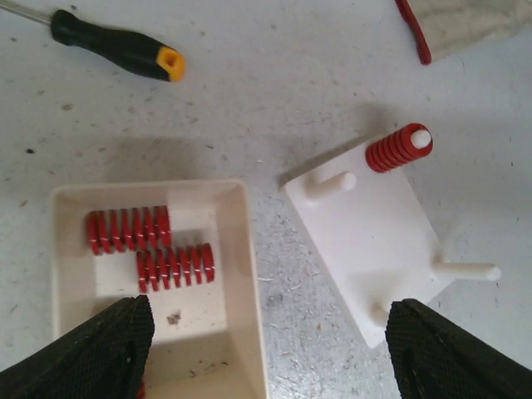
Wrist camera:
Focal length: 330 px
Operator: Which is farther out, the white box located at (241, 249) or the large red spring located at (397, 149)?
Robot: The large red spring
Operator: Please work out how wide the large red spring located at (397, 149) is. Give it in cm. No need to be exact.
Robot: 3 centimetres
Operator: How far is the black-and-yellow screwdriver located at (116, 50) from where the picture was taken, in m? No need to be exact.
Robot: 0.24 metres
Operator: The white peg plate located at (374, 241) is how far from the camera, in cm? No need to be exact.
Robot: 29 centimetres
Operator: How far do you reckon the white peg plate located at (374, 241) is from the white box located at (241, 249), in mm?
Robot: 139 millimetres
